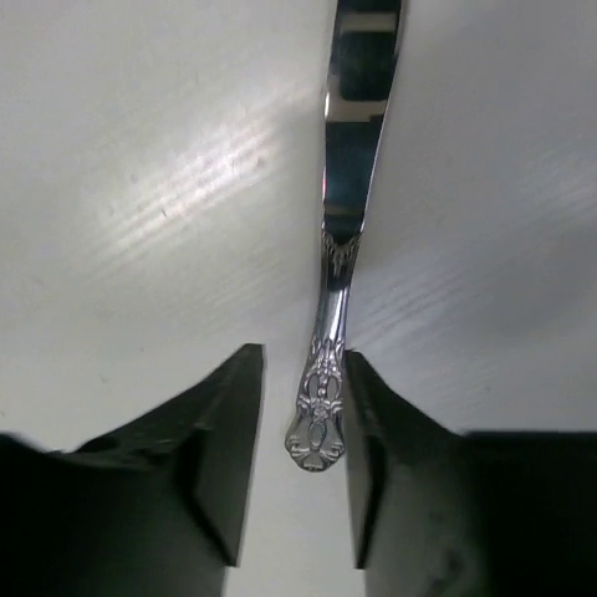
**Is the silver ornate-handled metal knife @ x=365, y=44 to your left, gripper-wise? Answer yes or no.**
No

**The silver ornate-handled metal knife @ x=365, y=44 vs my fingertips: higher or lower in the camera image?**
The silver ornate-handled metal knife @ x=365, y=44 is higher in the camera image.

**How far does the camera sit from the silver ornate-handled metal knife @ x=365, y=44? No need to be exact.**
I'd estimate 0.14 meters.

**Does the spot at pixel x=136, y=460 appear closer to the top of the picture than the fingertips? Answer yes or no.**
No.

